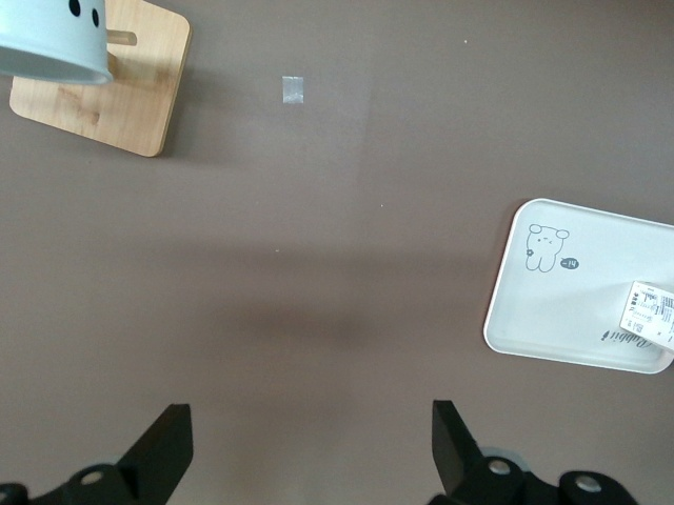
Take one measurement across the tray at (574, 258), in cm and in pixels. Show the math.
True span ≈ 22.3 cm
Edge pixels: (575, 363), (598, 210)
Span in the image = √((598 - 575)² + (363 - 210)²) = 155 px
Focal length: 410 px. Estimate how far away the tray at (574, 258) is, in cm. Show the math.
Distance = focal length × true span / span in the image = 410 × 22.3 / 155 = 59.0 cm
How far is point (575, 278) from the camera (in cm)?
56.6
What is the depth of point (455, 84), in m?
0.495
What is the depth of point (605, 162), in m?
0.536
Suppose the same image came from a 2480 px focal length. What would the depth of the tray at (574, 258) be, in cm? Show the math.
Distance = focal length × true span / span in the image = 2480 × 22.3 / 155 = 356.8 cm
